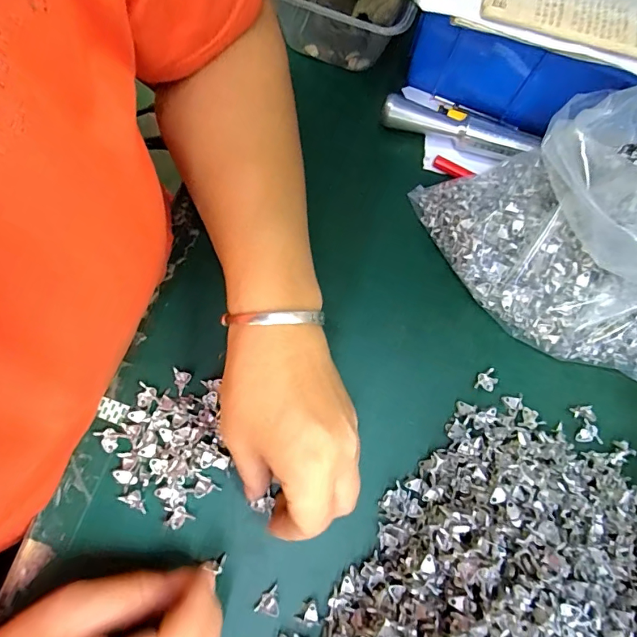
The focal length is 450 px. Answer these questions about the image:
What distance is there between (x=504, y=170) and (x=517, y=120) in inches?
2.35

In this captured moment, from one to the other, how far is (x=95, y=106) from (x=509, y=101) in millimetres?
299

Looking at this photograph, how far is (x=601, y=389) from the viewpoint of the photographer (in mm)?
310

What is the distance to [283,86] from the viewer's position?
249 mm

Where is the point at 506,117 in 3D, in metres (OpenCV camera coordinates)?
(0.145, -0.155, 0.344)

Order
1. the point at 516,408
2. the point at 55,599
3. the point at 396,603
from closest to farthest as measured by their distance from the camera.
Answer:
the point at 55,599 < the point at 396,603 < the point at 516,408

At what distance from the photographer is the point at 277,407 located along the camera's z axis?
21.4 centimetres

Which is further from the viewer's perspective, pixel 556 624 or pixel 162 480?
pixel 162 480

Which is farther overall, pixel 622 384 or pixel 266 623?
pixel 622 384

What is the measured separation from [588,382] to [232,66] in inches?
11.88

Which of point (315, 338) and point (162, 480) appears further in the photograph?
point (162, 480)

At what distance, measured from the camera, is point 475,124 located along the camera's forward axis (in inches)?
12.75

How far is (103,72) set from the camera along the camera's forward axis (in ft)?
0.546

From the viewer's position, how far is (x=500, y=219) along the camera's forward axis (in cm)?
30.3

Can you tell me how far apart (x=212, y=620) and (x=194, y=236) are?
8.94 inches

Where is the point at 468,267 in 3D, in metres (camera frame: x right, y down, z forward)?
(0.103, -0.035, 0.306)

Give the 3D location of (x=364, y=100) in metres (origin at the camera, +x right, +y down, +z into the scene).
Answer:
(0.035, -0.170, 0.348)

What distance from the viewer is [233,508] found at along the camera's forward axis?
0.275 metres

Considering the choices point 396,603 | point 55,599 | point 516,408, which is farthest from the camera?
point 516,408

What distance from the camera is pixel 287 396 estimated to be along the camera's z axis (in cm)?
21.5

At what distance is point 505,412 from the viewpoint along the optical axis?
0.299m

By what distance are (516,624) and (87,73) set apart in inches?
11.80

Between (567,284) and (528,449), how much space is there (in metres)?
0.109
